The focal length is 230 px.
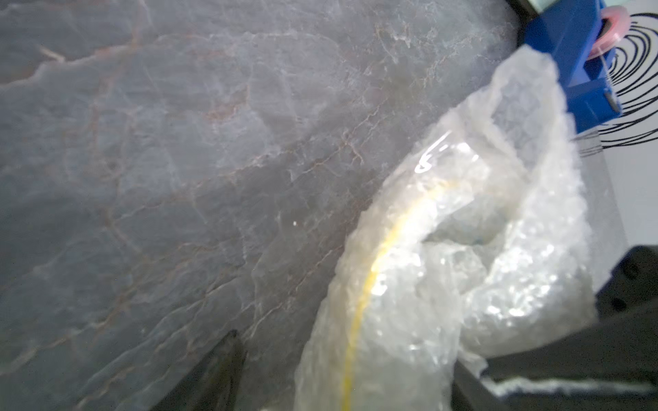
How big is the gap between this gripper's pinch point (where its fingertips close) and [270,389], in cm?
3.3

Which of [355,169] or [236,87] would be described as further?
[355,169]

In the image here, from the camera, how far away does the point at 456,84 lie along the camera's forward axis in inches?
7.92

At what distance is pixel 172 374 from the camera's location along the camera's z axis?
0.274 feet

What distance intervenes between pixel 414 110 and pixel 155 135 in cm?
15.9

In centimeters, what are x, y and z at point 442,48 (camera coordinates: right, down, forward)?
(9.9, -12.8, 19.8)

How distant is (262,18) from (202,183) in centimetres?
8.8

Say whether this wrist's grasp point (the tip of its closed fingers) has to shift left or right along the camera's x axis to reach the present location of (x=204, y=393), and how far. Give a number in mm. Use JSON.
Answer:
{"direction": "left", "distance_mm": 36}

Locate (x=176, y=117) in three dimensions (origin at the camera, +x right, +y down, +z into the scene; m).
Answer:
(-0.062, -0.035, 0.095)

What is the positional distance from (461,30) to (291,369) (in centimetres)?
29.1

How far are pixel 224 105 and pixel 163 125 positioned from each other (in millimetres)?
26

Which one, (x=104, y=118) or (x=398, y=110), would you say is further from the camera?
(x=398, y=110)

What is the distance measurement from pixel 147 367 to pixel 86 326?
0.023m

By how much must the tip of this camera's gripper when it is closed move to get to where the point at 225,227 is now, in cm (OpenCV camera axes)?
(-4.4, -4.2, 0.3)

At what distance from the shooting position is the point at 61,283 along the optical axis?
7.3 centimetres

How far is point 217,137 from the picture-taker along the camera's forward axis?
4.01 inches

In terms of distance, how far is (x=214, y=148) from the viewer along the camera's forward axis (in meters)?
0.101

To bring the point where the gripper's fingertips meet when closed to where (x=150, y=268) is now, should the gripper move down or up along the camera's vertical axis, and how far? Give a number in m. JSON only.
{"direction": "up", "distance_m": 0.030}

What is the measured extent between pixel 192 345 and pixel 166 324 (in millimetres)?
12

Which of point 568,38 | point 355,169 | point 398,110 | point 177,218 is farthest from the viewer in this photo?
point 568,38

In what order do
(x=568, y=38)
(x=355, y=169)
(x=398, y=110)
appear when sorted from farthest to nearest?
(x=568, y=38)
(x=398, y=110)
(x=355, y=169)

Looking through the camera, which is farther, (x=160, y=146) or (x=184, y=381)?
(x=160, y=146)

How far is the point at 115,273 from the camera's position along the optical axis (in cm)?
8.0

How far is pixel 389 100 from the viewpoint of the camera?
15.7cm

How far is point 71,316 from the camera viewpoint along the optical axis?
0.241 feet

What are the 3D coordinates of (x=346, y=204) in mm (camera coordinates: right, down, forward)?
(11, -1, 130)

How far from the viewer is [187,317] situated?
0.088 meters
